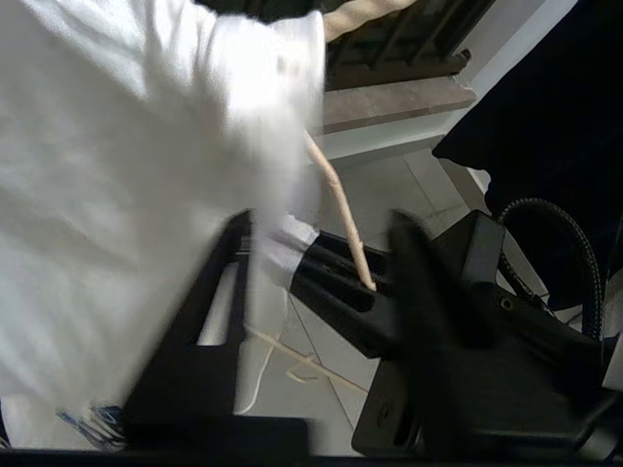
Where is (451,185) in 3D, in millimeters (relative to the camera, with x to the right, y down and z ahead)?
(478, -166, 1482)

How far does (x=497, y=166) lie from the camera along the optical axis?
2.462ft

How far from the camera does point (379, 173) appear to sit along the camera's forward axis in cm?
137.3

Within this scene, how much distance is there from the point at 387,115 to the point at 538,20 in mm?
446

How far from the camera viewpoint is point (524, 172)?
72.3 cm

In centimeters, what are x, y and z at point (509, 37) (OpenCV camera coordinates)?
(51.8, -51.7, 114.8)

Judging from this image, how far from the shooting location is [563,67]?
0.640 metres

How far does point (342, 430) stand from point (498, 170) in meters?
0.654

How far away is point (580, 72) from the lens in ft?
2.076

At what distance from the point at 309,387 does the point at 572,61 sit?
80.1 cm

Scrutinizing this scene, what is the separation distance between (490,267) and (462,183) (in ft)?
4.486

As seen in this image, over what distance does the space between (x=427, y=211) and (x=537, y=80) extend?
72.2 cm

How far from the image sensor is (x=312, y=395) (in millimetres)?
982

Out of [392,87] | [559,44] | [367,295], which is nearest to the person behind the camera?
[367,295]

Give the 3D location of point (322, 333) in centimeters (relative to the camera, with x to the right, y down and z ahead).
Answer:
(2.6, 24.9, 105.9)

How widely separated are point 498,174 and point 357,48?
0.473m

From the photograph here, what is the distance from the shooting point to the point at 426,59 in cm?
116.5

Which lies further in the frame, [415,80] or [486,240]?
[415,80]

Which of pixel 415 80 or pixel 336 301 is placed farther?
pixel 415 80

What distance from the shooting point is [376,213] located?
129.4 centimetres

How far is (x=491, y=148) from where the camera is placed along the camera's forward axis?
0.759 metres

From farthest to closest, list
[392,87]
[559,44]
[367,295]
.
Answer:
[392,87] > [559,44] > [367,295]

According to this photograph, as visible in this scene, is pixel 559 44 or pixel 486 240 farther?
pixel 559 44
